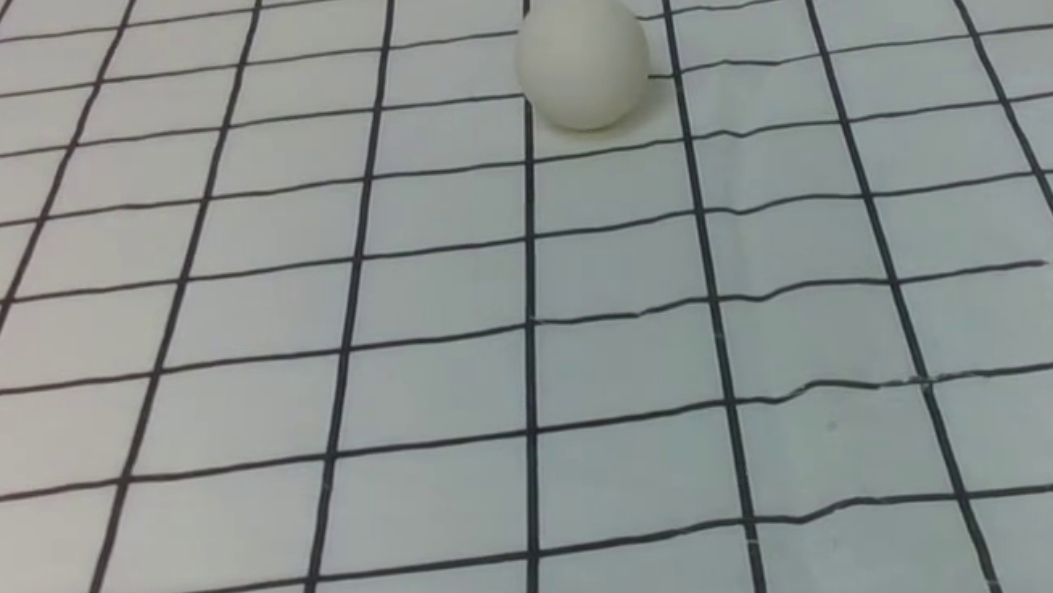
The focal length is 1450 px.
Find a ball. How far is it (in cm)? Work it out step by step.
Position in the image: (585, 63)
Edges: (516, 58), (648, 58)
Size in pixels = 648 - 516 = 132 px
Real size: about 3.9 cm
Depth = focal length * real size / size in pixels = 1450 * 3.9 / 132 = 42.8 cm
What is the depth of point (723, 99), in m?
0.442
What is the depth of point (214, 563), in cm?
31.7
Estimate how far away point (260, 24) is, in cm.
49.7
